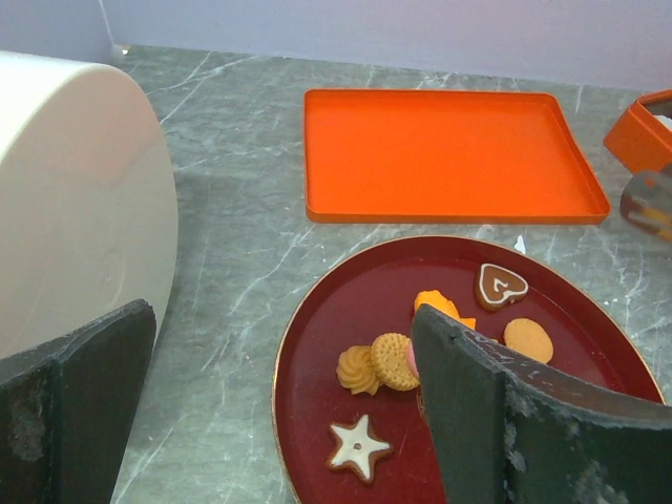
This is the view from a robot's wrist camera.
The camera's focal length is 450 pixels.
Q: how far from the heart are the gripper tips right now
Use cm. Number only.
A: 32.6
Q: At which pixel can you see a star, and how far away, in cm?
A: [359, 446], 33.3 centimeters
